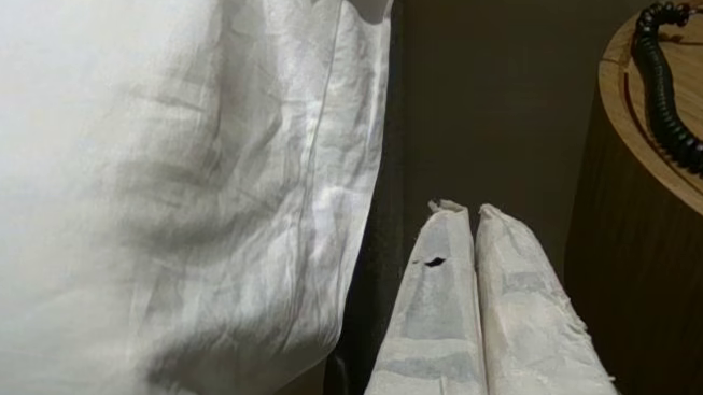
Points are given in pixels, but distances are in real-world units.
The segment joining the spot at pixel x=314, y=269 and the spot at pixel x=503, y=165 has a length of 49.4 centimetres.
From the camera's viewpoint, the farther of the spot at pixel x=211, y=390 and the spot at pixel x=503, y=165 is the spot at pixel x=503, y=165.
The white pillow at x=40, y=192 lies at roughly 25.9 centimetres from the camera.
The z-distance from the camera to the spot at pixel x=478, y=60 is 72.0 centimetres.
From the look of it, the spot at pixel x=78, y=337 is 23.8 centimetres from the camera.
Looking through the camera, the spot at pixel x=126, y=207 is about 26.6 centimetres away.
